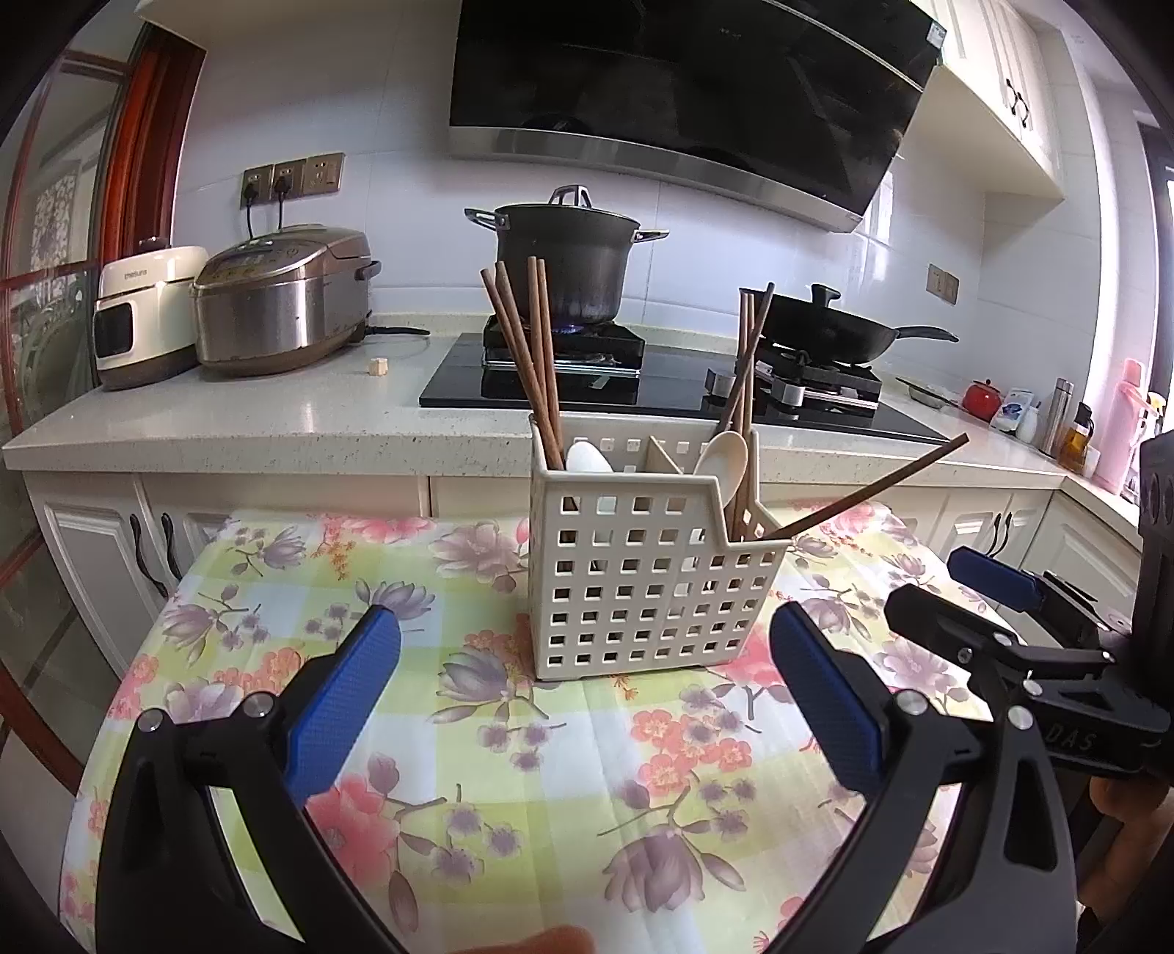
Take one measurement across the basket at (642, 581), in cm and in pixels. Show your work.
Real size ≈ 16.2 cm
Edge pixels: (656, 670), (660, 418)
Size in the image = √((660 - 656)² + (670 - 418)²) = 252 px
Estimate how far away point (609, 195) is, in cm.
80.6
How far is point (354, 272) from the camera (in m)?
0.589
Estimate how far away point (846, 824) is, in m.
0.169
